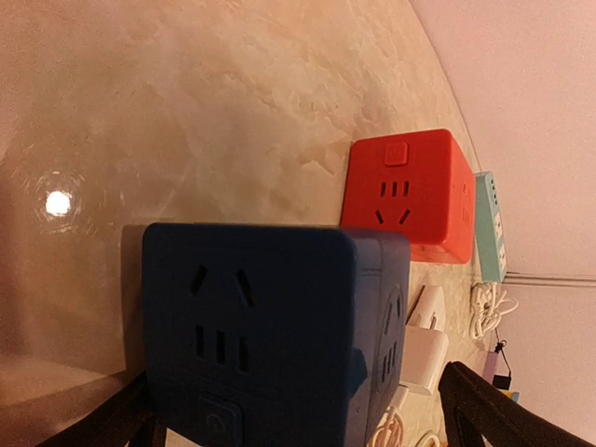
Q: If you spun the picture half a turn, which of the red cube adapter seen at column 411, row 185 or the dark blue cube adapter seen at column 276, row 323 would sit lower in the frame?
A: the red cube adapter
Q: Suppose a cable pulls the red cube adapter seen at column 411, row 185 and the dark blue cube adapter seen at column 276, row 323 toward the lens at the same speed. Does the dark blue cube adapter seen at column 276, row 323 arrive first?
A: yes
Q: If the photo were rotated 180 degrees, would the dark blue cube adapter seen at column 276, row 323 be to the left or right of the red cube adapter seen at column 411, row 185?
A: right
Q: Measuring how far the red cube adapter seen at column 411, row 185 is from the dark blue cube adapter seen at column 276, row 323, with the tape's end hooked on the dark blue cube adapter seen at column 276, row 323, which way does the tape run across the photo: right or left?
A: right
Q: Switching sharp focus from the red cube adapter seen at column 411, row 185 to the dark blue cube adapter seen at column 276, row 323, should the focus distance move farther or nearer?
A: nearer
